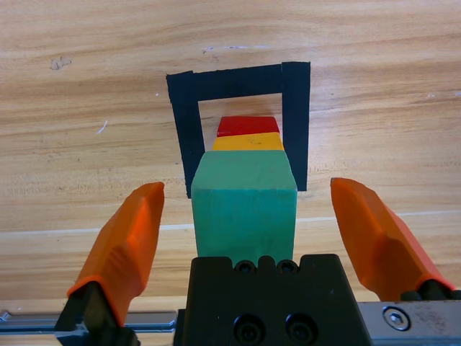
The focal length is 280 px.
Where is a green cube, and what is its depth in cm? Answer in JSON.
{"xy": [245, 205], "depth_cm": 10.9}
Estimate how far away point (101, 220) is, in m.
0.262
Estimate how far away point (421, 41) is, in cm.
18.7
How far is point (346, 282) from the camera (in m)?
0.074
